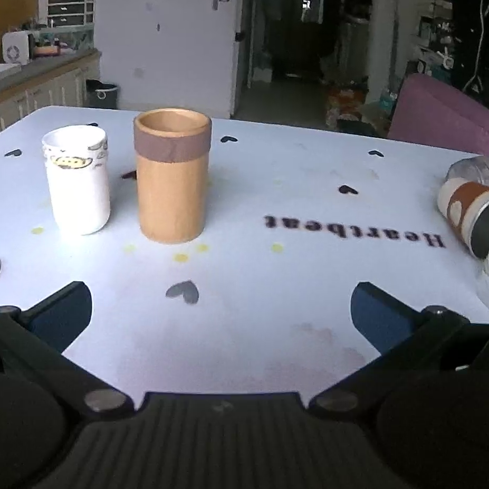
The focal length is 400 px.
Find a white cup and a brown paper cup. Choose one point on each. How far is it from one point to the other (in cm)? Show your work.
White cup: at (77, 150), depth ≈ 33.8 cm
Brown paper cup: at (170, 138), depth ≈ 33.2 cm
Offset in the image plane ≈ 8.7 cm
Depth offset = 33.8 − 33.2 = 0.6 cm
Distance = √(offset in the image plane² + depth offset²) = √(8.7² + 0.6²) = 8.7 cm
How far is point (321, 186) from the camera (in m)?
0.521
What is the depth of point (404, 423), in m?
0.049
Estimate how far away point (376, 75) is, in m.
2.740
